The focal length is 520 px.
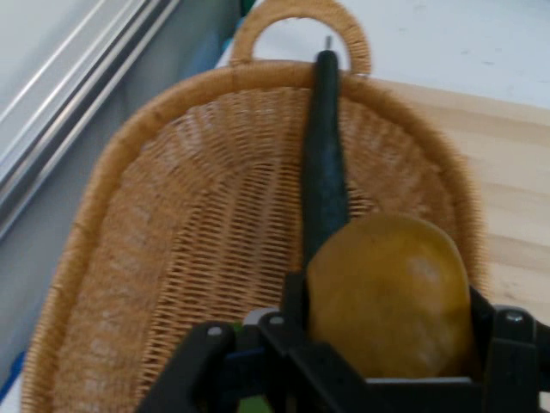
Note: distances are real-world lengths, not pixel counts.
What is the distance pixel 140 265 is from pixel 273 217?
107 millimetres

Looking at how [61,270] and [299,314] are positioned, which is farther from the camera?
[61,270]

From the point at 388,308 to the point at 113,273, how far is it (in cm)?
26.0

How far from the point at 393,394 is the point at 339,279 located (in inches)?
1.96

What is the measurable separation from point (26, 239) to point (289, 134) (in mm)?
339

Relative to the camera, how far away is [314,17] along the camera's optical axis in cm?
38.2

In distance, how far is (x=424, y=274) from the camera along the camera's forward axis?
0.146 meters

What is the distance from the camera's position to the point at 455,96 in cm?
48.7

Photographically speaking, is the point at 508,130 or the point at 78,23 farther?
the point at 78,23

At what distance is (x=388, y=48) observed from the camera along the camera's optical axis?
21.12 inches

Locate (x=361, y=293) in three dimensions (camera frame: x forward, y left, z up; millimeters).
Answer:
(148, -24, -25)

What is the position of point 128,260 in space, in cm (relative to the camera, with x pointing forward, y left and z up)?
(37.2, 10.5, -3.9)

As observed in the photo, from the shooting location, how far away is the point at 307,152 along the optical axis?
0.363m

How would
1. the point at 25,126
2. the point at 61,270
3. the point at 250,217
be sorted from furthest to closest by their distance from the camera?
the point at 25,126, the point at 250,217, the point at 61,270

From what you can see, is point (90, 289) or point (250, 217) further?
point (250, 217)

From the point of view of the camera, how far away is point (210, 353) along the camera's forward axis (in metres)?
0.121

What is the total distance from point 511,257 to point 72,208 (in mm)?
504

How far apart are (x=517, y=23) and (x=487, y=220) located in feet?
0.838

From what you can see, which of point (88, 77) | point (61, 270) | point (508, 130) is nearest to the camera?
point (61, 270)

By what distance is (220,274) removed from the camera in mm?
388

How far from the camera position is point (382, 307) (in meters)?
0.144

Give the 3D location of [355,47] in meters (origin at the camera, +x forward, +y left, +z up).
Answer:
(0.384, -0.059, 0.116)

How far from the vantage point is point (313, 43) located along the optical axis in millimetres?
531
